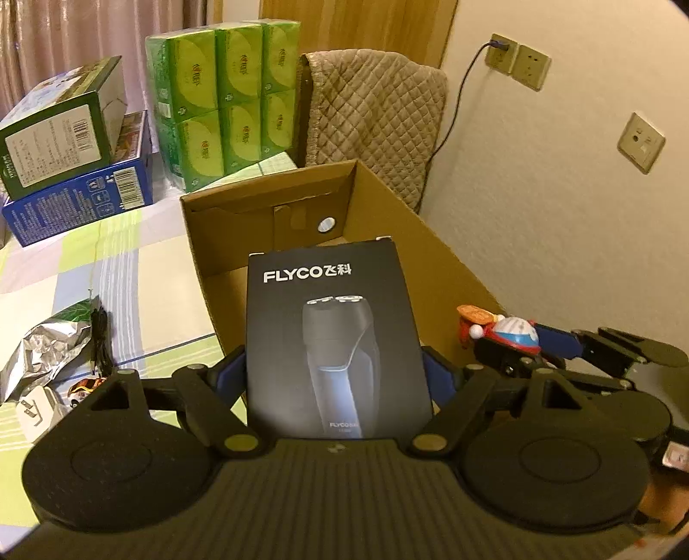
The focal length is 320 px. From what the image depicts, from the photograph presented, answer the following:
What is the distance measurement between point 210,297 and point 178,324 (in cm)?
5.2

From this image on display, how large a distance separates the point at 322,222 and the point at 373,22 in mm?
523

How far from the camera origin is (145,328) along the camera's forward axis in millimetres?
330

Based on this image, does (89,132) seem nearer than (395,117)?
Yes

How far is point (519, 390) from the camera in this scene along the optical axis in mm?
83

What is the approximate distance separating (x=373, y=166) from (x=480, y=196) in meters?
0.296

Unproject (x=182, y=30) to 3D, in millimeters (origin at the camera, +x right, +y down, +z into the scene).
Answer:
(-241, -383, 355)

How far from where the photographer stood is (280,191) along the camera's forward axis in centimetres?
34.4

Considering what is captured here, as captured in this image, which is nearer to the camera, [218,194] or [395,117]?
[218,194]

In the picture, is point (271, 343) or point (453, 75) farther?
point (453, 75)

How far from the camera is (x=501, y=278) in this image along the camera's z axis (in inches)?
31.11

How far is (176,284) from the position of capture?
1.232 feet

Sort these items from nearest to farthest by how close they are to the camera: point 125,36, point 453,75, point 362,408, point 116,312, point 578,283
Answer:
point 362,408, point 116,312, point 578,283, point 453,75, point 125,36

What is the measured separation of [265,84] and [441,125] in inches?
21.30

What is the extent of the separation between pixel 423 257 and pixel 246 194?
19.6 cm

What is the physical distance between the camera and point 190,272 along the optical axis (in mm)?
392

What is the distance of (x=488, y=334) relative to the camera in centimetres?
20.0

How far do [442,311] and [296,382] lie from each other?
23.1 cm

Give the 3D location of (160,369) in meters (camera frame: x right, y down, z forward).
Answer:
(-0.191, 0.104, 0.303)

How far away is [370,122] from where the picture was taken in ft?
2.289

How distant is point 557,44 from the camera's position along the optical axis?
41.8 cm

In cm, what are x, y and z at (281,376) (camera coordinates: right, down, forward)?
(-2.3, 4.3, 12.9)

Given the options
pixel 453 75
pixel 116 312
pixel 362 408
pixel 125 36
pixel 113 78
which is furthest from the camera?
pixel 125 36
